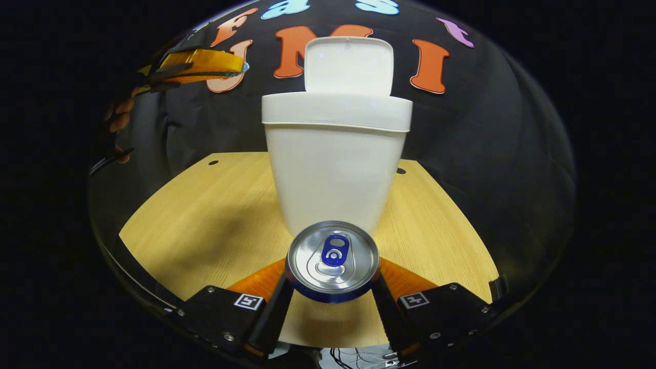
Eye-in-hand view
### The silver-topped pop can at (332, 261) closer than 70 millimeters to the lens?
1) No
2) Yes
1

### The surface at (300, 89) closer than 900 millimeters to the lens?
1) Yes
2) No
1

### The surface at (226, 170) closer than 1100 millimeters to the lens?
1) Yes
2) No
1

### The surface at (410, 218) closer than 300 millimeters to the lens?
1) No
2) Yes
1

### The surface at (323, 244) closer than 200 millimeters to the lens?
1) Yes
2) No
1

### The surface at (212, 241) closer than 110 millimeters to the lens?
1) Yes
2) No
2

